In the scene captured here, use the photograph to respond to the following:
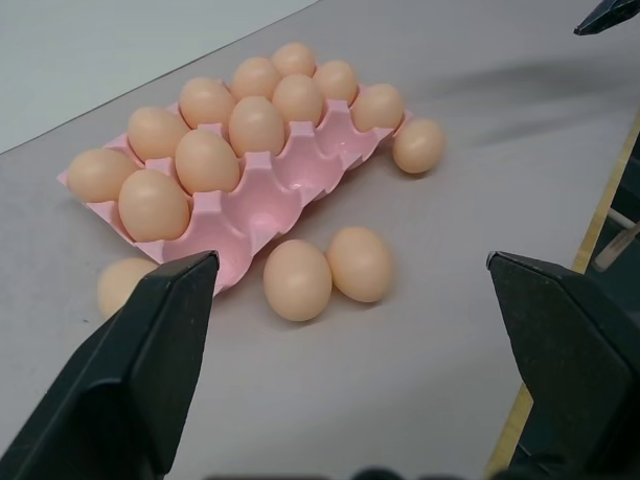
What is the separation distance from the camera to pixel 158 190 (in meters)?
0.235

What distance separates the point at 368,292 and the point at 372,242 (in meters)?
0.029

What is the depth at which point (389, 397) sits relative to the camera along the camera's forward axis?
21.5 centimetres

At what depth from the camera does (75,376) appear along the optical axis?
0.059 metres

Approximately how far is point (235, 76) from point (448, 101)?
0.649 ft

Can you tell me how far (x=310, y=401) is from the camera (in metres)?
0.210

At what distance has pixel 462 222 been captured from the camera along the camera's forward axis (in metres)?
0.297

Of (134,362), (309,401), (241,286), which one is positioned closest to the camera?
(134,362)

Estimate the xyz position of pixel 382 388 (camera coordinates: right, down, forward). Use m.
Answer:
(0.033, 0.079, 0.218)

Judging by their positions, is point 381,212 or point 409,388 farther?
point 381,212

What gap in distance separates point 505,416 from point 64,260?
0.272m

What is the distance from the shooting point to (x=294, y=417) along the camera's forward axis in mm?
204

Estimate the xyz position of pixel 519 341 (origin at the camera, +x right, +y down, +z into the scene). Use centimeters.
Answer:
(4.4, 2.3, 9.1)

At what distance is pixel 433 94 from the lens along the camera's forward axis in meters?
0.393

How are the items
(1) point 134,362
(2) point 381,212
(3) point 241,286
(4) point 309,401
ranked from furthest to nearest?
(2) point 381,212 → (3) point 241,286 → (4) point 309,401 → (1) point 134,362

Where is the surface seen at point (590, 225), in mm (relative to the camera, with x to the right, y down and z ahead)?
(201, -11, 306)

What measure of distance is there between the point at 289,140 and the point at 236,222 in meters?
0.068

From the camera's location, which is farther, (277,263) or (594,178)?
(594,178)

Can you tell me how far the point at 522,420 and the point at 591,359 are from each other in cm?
18.0

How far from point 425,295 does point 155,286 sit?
0.207m

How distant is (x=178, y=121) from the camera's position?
27.8cm

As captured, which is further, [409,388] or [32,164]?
[32,164]

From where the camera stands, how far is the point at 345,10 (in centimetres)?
50.4
